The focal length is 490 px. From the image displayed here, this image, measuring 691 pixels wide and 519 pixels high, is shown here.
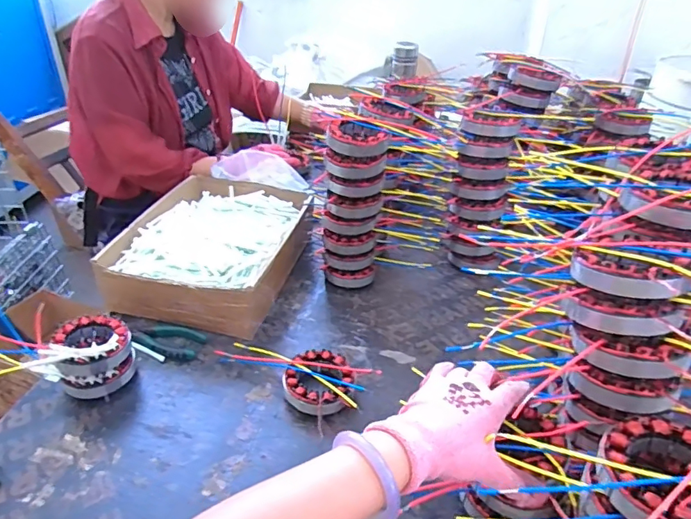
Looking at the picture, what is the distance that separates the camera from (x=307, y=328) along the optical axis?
27.67 inches

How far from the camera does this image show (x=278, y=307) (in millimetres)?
740

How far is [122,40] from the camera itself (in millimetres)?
925

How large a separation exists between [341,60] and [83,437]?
1.83m

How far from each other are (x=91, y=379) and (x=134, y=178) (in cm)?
62.5

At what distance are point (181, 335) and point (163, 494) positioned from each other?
0.23 meters

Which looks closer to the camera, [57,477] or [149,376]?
[57,477]

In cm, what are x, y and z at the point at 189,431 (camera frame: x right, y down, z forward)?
(-17.9, 19.7, 54.8)

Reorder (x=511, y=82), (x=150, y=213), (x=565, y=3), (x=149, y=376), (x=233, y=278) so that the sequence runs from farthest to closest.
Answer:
(x=565, y=3) → (x=511, y=82) → (x=150, y=213) → (x=233, y=278) → (x=149, y=376)

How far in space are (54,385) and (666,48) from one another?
5.255ft

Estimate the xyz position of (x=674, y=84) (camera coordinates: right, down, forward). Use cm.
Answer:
(73.0, -38.9, 113.3)

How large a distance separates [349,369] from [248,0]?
5.764ft

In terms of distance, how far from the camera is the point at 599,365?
0.43 meters

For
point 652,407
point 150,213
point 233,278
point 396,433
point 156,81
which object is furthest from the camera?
point 156,81

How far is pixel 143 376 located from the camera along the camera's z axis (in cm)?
60.9

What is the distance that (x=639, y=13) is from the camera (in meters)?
1.35

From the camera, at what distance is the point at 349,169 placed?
0.68 meters

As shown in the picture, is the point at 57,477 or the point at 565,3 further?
the point at 565,3

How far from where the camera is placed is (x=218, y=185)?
895mm

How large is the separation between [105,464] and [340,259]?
0.41 metres

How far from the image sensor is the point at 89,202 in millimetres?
1129

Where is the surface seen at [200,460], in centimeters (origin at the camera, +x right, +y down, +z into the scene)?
(-15.7, 21.8, 51.8)
